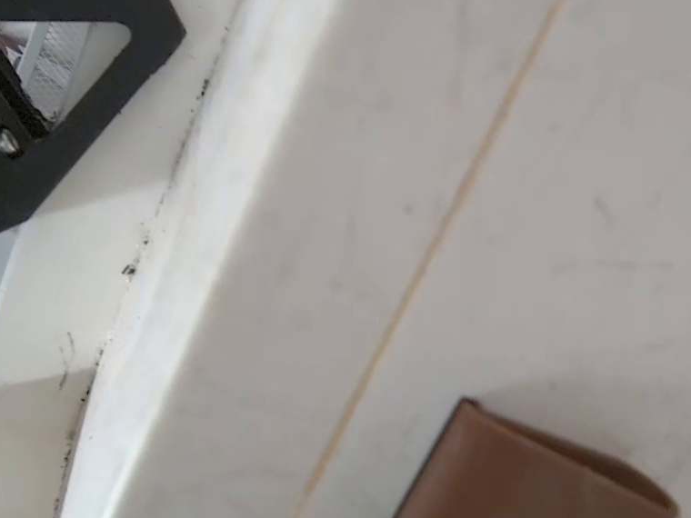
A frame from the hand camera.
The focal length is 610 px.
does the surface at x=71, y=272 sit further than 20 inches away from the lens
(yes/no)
no
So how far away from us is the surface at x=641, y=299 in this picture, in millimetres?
71 millimetres
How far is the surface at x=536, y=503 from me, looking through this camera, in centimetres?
7.4 centimetres
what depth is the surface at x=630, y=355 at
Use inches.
3.0 inches
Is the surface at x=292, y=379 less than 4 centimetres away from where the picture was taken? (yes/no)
no
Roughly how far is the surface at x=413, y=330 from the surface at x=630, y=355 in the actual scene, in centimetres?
3.1 centimetres
